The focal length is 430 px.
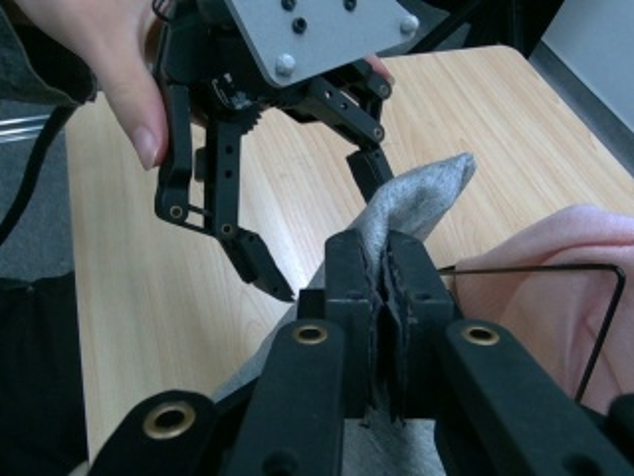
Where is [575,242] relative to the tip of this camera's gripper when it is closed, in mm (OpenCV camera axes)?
(123, -4, 109)

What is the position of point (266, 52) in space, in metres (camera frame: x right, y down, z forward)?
(-0.016, -0.060, 0.139)

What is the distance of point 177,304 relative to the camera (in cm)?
35.5

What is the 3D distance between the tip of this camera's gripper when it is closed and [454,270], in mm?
270

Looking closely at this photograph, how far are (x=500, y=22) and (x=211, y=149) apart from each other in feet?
5.039

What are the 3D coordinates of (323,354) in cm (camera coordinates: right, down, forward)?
(0.1, 1.7, 6.5)

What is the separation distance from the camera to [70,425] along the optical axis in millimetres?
341

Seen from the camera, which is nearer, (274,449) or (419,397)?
(274,449)

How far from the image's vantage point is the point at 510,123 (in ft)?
1.714

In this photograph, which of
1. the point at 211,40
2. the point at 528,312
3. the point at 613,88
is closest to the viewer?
the point at 211,40

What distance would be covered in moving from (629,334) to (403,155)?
1.010 feet

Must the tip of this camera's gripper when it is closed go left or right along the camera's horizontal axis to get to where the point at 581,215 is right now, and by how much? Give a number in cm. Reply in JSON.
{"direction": "right", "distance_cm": 12.9}

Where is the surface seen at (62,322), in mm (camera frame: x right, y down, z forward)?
(-215, 71, 371)

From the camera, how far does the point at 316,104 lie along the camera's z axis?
0.616 ft

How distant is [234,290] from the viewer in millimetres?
367

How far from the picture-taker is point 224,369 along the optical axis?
0.330 meters

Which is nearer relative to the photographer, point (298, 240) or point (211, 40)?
point (211, 40)

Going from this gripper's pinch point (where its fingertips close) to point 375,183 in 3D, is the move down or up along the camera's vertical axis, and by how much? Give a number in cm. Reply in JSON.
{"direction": "up", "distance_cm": 3.5}

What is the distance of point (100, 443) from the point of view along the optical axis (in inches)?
11.60

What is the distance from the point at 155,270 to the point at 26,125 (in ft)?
3.753

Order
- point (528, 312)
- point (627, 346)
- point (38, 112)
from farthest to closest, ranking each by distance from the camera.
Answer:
point (38, 112)
point (528, 312)
point (627, 346)

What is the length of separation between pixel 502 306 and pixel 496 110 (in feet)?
1.084

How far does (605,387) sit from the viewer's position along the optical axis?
0.223 m

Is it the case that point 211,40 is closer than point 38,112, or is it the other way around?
point 211,40

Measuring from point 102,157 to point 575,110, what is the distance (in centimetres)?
163.7

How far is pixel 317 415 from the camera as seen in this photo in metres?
0.053

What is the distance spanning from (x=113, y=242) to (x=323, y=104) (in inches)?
10.64
